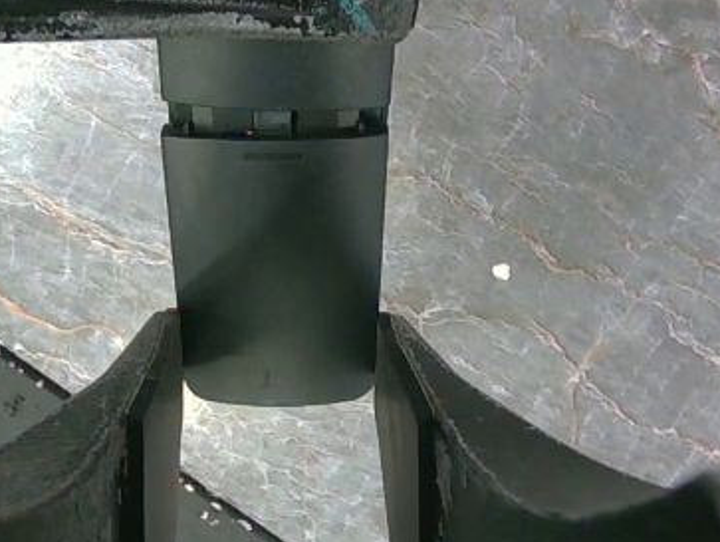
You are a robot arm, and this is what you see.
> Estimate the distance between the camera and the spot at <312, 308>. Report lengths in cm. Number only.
14.2
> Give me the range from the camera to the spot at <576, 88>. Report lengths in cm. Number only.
28.9
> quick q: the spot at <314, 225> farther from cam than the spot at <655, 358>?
no
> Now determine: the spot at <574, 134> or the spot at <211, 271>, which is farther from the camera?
spot at <574, 134>
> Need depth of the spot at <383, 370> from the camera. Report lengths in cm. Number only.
12.9
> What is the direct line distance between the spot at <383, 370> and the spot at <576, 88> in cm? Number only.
19.6
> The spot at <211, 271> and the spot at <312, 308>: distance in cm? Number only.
2.0
